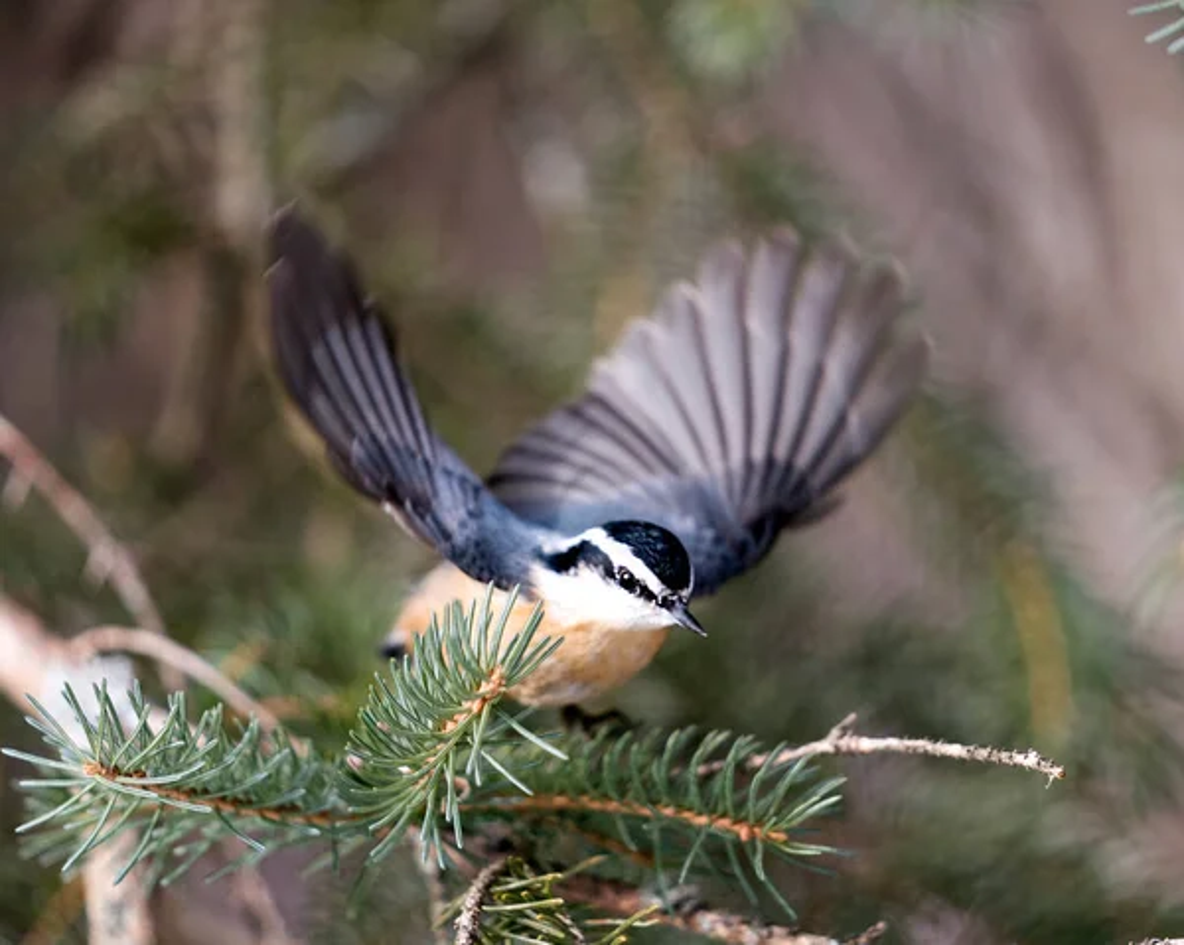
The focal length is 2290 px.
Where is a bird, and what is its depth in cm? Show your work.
Position in the image: (616, 448)
Edge pixels: (338, 472), (906, 407)
Span in the image = √((906 - 338)² + (472 - 407)²) = 572 px
Actual span ≈ 9.8 cm
Depth = focal length · actual span / span in the image = 2290 · 9.8 / 572 = 39.2 cm
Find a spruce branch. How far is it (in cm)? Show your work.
Position in the image: (679, 799)
Edge pixels: (474, 792), (833, 807)
Span in the image = √((833 - 474)² + (807 - 792)²) = 359 px
Actual span ≈ 5.1 cm
Depth = focal length · actual span / span in the image = 2290 · 5.1 / 359 = 32.5 cm
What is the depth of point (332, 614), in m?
0.410
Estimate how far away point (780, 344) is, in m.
0.400
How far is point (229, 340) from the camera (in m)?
0.501
